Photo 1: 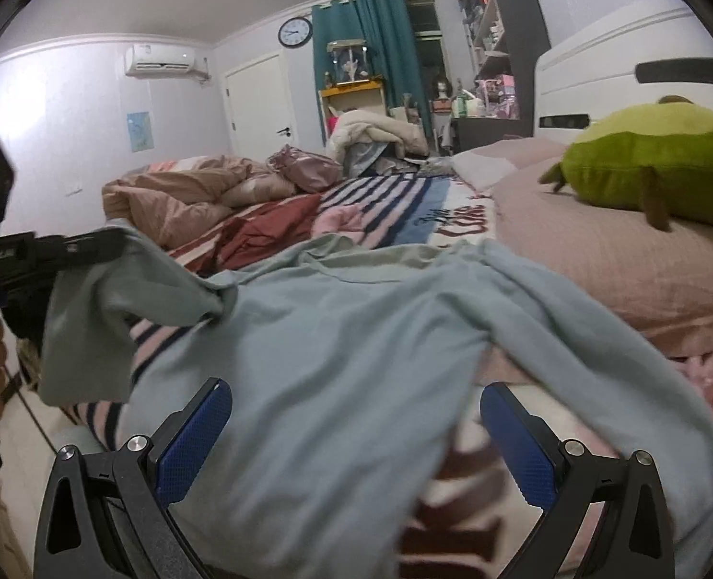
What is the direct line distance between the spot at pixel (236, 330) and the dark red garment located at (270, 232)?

I'd say 24.8 centimetres.

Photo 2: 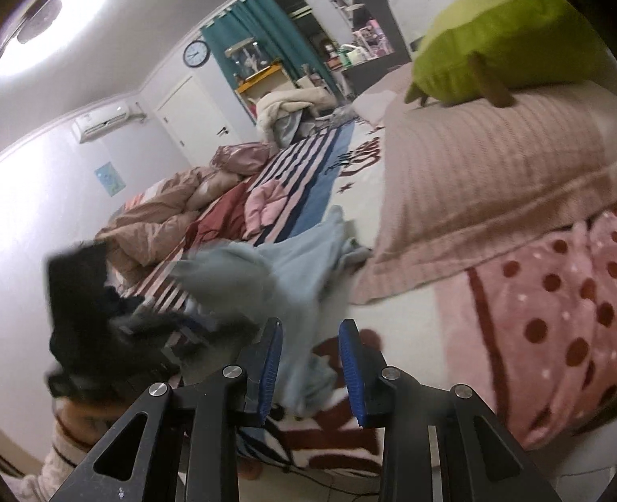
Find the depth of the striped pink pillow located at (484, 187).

Somewhere near 16.7 centimetres.

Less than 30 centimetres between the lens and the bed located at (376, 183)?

no

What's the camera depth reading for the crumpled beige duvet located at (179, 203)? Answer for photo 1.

It's roughly 80.4 centimetres from the lens.

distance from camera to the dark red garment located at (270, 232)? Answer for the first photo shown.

About 51.4 centimetres.

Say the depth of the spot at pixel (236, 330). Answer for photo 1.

Its depth is about 31.8 centimetres.

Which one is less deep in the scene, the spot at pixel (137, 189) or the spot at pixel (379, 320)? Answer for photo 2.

The spot at pixel (379, 320) is in front.

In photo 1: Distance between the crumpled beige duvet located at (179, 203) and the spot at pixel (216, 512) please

Looks like 92.0 centimetres.

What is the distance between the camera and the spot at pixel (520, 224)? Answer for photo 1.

The spot at pixel (520, 224) sits about 36.8 centimetres away.

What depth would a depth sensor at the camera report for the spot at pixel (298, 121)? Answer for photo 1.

About 285.2 centimetres.

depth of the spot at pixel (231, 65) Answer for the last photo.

About 228.2 centimetres from the camera.

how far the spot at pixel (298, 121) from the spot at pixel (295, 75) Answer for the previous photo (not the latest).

It comes to 56.8 centimetres.

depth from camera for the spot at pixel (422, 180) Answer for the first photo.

The depth is 112.6 centimetres.

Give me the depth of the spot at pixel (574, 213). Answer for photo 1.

Its depth is about 30.5 centimetres.

